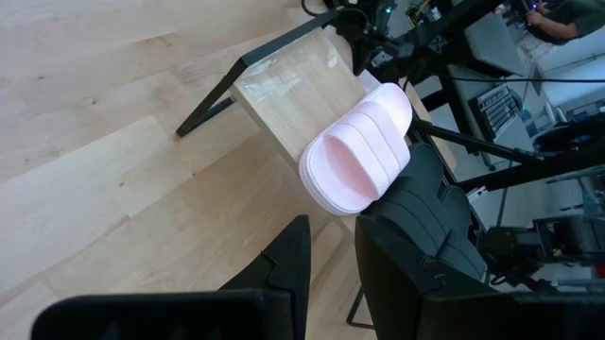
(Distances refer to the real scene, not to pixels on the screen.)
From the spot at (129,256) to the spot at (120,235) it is 0.025 m.
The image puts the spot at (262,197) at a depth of 0.465 m.
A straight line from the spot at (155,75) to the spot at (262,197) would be 0.226 m long.
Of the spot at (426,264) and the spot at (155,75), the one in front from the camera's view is the spot at (426,264).
